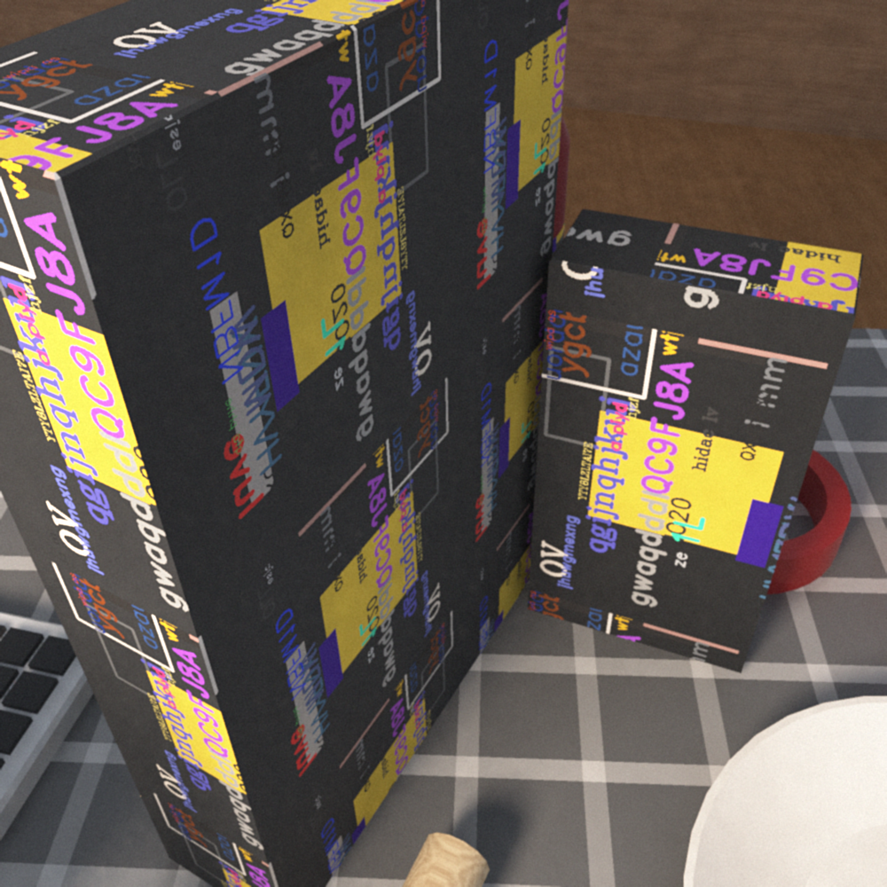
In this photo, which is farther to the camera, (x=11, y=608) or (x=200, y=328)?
(x=11, y=608)

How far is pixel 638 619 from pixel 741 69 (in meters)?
2.688

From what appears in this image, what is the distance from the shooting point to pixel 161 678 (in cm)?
24.0

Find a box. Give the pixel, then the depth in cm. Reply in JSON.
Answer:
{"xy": [678, 425], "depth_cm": 33.3}

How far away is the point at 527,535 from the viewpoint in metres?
0.418

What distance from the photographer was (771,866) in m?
0.330

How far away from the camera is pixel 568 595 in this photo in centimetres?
41.4

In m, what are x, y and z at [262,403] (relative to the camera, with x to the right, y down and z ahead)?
(-0.040, -0.009, 0.205)

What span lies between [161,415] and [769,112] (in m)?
2.932

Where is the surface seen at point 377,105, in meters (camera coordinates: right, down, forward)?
(-0.015, -0.076, 0.207)

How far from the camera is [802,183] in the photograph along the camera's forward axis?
2494 millimetres

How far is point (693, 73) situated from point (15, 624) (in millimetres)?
2776

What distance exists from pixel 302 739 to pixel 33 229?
0.180 meters

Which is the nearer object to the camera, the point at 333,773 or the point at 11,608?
the point at 333,773

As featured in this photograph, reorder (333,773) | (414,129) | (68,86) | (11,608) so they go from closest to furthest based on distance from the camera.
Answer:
(68,86) < (414,129) < (333,773) < (11,608)

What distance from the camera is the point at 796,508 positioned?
0.479m

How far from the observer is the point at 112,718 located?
28.2cm

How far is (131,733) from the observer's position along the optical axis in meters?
0.280
